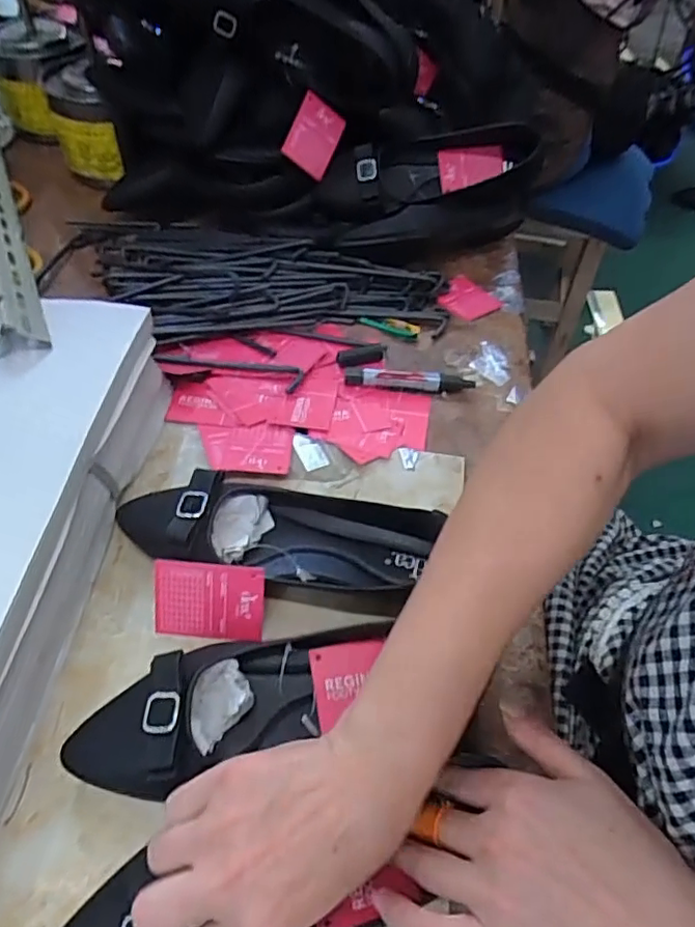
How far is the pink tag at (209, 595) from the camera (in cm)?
40.1
